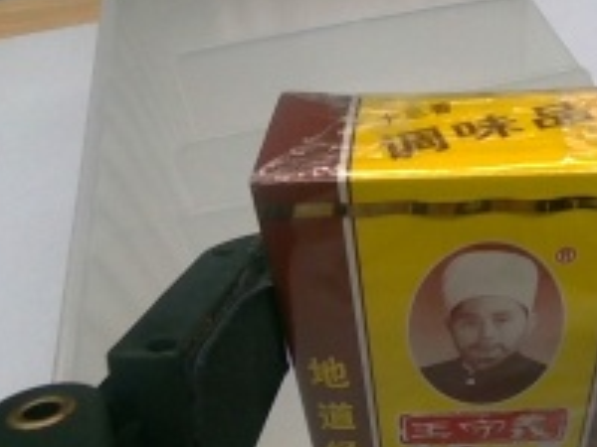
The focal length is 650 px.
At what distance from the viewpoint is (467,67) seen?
0.240 metres

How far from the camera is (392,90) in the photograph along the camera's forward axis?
0.810 ft

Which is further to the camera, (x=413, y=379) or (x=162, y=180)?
(x=162, y=180)

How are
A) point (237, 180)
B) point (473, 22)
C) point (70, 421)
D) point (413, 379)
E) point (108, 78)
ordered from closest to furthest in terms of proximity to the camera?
point (70, 421)
point (413, 379)
point (108, 78)
point (237, 180)
point (473, 22)

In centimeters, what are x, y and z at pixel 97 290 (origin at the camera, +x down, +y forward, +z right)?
(1.3, 13.1, -3.7)

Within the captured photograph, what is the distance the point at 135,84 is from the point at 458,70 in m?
0.118

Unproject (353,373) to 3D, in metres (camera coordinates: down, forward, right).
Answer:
(0.021, 0.089, 0.008)

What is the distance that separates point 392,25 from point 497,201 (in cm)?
17.1

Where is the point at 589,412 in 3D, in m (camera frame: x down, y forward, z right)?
(0.027, 0.087, 0.042)

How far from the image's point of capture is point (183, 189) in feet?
0.657

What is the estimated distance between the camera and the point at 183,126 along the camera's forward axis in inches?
8.94

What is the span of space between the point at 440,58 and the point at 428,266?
17.7cm

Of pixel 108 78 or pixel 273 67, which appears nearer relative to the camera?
pixel 108 78

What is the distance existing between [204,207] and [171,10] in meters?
0.079

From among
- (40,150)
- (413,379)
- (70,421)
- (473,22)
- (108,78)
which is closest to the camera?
(70,421)

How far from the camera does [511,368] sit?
8.4 centimetres

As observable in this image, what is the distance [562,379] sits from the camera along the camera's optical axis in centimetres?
8.4

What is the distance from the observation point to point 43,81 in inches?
13.72

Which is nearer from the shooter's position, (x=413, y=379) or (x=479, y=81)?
(x=413, y=379)

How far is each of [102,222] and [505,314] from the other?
0.090 meters

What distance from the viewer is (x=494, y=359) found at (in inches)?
3.31

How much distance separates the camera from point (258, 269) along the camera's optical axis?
0.089 meters

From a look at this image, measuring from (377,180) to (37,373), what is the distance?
187mm
